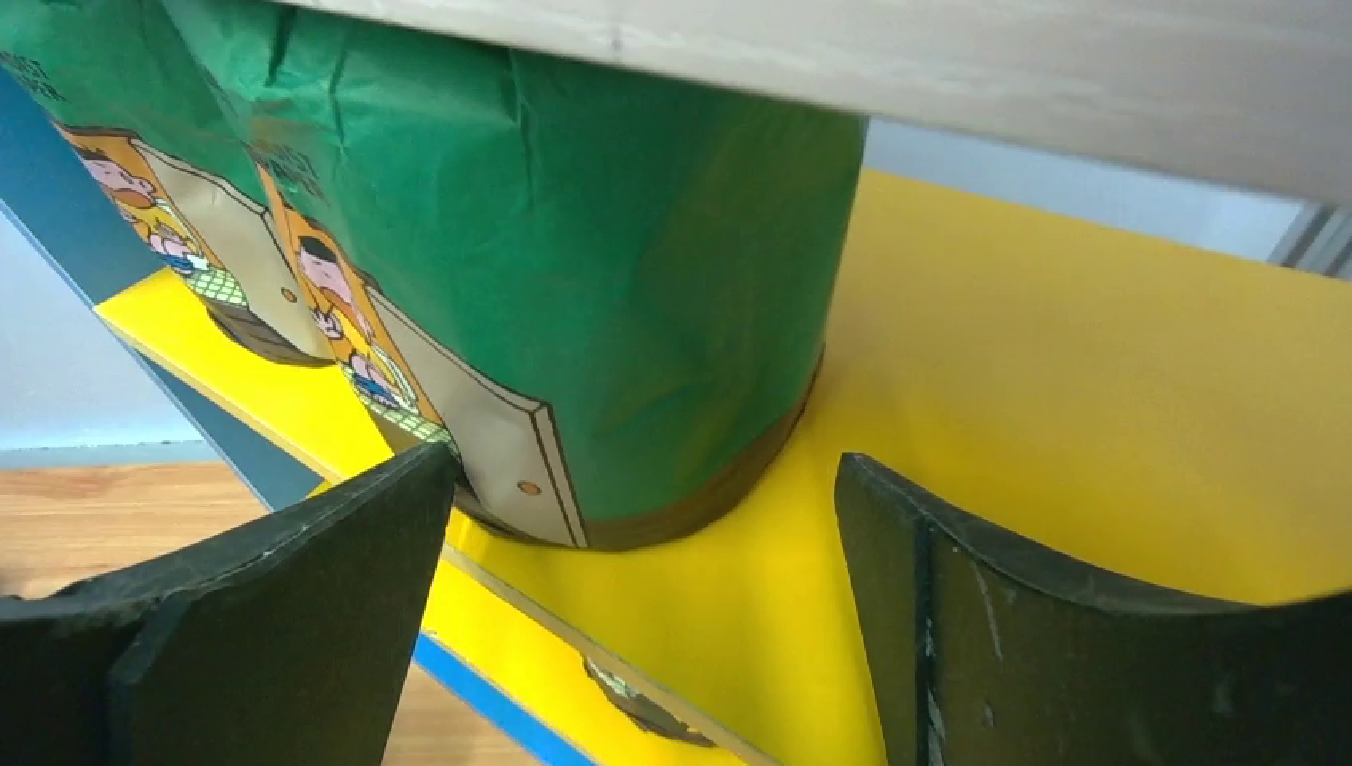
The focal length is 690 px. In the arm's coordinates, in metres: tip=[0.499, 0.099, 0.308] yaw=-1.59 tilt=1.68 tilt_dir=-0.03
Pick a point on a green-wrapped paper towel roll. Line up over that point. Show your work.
Green-wrapped paper towel roll: at (96, 56)
Where the gripper would land: (651, 506)
Gap right in the picture ≈ -0.096 m
Gap up in the picture ≈ 0.041 m
Picture right, in the arm's axes = (cos(yaw), sin(yaw)) = (cos(-1.59), sin(-1.59)) = (-0.019, -1.000)
Picture up, in the arm's axes = (-sin(yaw), cos(yaw)) = (1.000, -0.019)
Move = gap right * picture right + gap up * picture up = -0.096 * (-0.019, -1.000) + 0.041 * (1.000, -0.019) = (0.043, 0.095) m
Goal = tip + move = (0.499, 0.099) + (0.043, 0.095) = (0.542, 0.194) m
Length of the move = sqrt(0.043^2 + 0.095^2) = 0.104 m
Lined up before the move (within 0.02 m)? 0.104 >= 0.02, so no
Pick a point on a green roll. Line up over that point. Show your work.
Green roll: at (560, 219)
Where the gripper would land: (651, 506)
Gap right in the picture ≈ 0.000 m
Gap up in the picture ≈ -0.023 m, after correcting for the viewing angle (in raw pixels, the point is above the landing spot)
Picture right, in the arm's axes = (cos(yaw), sin(yaw)) = (cos(-1.59), sin(-1.59)) = (-0.019, -1.000)
Picture up, in the arm's axes = (-sin(yaw), cos(yaw)) = (1.000, -0.019)
Move = gap right * picture right + gap up * picture up = 0.000 * (-0.019, -1.000) + (-0.023) * (1.000, -0.019) = (-0.023, 0.000) m
Goal = tip + move = (0.499, 0.099) + (-0.023, 0.000) = (0.476, 0.099) m
Length of the move = sqrt((-0.023)^2 + 0.000^2) = 0.023 m
Lined up before the move (within 0.02 m)? 0.023 >= 0.02, so no
